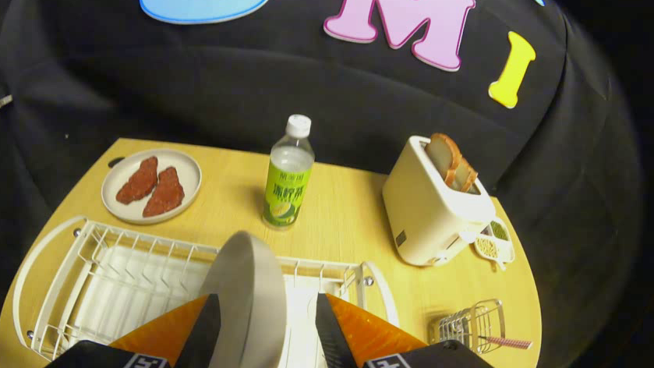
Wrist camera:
What distance is the spot at 222,68 from the camera at?
(a) 23 centimeters
(b) 44 centimeters
(b) 44 centimeters
Of the cream toaster near 433,211 and the light wooden table near 347,219, which sits deeper in the scene?
(a) the light wooden table
(b) the cream toaster
(a) the light wooden table
How far does the camera sit from the spot at 290,196?
(a) 24 centimeters
(b) 16 centimeters
(c) 55 centimeters
(d) 36 centimeters
(d) 36 centimeters
